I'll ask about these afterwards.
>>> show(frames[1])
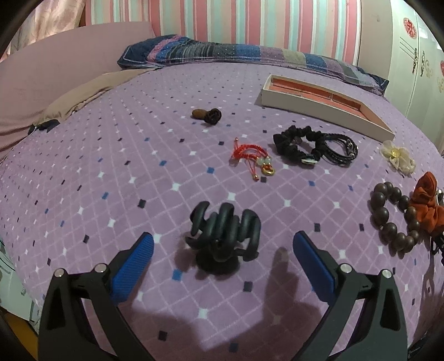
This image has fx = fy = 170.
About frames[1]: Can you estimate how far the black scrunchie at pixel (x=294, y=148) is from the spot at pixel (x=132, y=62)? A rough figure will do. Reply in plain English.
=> Looks like 147 cm.
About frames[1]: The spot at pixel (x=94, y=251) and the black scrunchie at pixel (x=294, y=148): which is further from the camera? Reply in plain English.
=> My answer is the black scrunchie at pixel (x=294, y=148).
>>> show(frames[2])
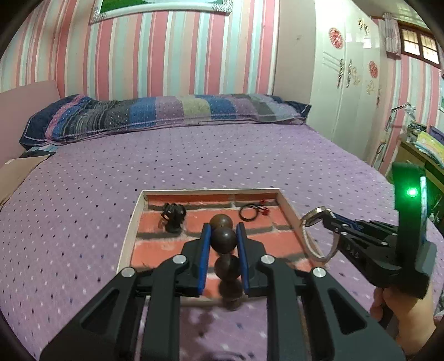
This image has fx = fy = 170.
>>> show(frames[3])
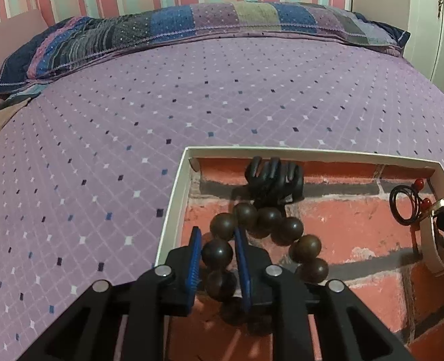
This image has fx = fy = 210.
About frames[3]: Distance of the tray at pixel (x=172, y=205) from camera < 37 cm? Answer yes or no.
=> Yes
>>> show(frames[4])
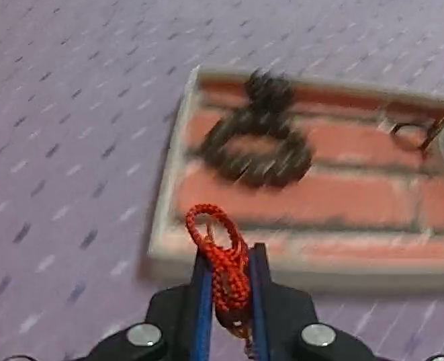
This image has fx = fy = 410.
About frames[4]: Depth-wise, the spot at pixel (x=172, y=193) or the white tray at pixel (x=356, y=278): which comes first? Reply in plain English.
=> The white tray at pixel (x=356, y=278) sits closer.
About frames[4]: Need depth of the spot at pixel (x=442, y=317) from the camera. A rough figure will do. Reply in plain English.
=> It's about 25 cm away.
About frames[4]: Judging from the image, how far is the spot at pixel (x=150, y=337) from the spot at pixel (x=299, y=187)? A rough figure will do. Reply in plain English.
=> Around 28 cm.
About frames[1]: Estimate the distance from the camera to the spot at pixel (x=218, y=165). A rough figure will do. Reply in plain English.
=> Estimated at 18 cm.
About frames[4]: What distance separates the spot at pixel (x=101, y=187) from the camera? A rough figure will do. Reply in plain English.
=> Approximately 33 cm.
